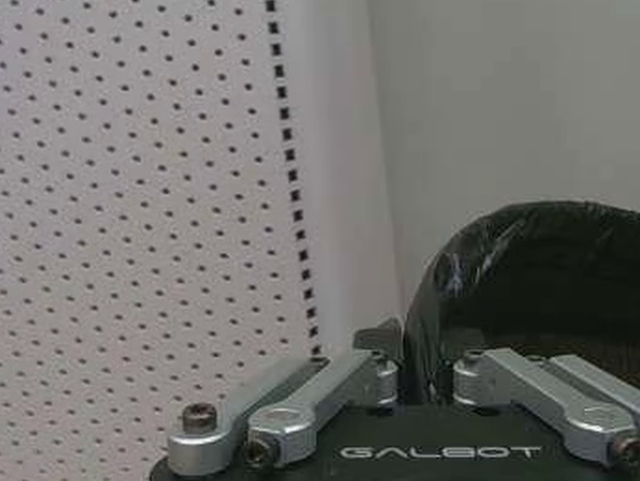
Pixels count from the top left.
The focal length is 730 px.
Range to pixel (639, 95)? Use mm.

860mm

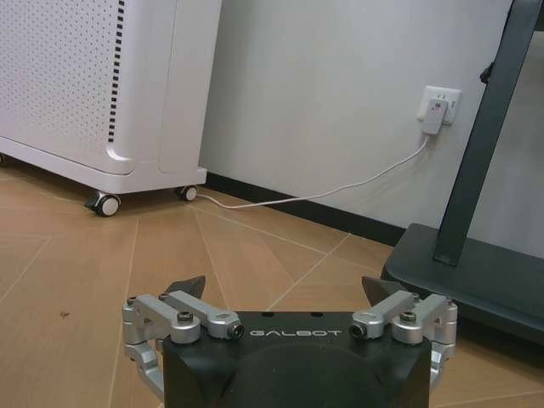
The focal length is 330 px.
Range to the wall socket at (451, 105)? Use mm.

808mm

